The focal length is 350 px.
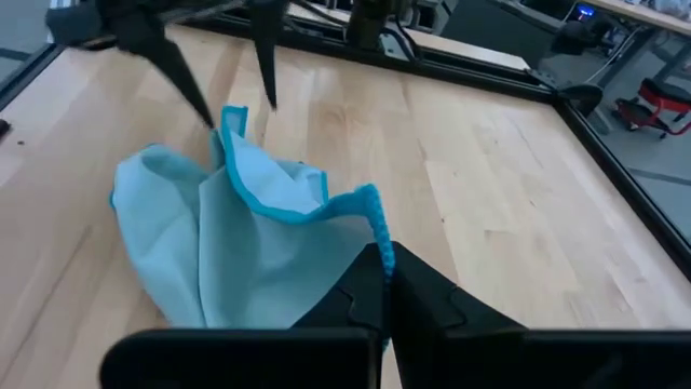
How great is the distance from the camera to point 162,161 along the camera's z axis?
0.289 metres

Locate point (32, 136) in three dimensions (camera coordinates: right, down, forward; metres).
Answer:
(-0.274, -0.052, 0.302)

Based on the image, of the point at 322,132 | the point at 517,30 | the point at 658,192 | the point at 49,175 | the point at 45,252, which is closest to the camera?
the point at 45,252

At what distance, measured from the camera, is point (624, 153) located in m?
2.422

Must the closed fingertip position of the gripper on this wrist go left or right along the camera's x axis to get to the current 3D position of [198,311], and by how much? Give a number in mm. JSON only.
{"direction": "left", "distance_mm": 107}

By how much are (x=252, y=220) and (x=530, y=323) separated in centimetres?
25.5

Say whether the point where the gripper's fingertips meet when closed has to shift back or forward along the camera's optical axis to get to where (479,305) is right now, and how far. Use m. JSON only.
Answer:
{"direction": "back", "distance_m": 0.043}

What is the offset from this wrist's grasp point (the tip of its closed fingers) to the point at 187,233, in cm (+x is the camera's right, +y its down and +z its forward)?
(-12.8, 0.9, 14.6)

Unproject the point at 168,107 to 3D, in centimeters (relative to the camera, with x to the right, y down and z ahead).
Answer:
(-18.9, -9.5, 37.0)

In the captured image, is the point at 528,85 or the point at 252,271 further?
the point at 528,85

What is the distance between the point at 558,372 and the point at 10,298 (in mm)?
300

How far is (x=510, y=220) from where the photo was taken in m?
0.390

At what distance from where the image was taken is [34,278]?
0.229 m

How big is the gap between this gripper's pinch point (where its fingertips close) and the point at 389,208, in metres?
0.248

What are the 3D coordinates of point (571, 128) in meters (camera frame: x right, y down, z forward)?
(0.378, -0.115, 0.585)

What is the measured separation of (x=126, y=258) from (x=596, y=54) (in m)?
3.710

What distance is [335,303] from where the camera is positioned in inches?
2.64

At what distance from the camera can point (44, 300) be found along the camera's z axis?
22.2 centimetres

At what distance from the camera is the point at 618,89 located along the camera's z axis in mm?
2825

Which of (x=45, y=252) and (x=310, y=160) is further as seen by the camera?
(x=310, y=160)

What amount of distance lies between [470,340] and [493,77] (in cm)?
63.8

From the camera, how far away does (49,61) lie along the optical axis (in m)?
0.369

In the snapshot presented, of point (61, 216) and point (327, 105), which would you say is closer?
point (61, 216)

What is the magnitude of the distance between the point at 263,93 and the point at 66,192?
0.232m

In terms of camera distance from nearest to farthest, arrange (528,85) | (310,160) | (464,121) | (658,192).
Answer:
(310,160)
(464,121)
(528,85)
(658,192)

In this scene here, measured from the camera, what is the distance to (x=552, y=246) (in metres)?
0.380

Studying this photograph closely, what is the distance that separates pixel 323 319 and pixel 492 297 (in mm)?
296
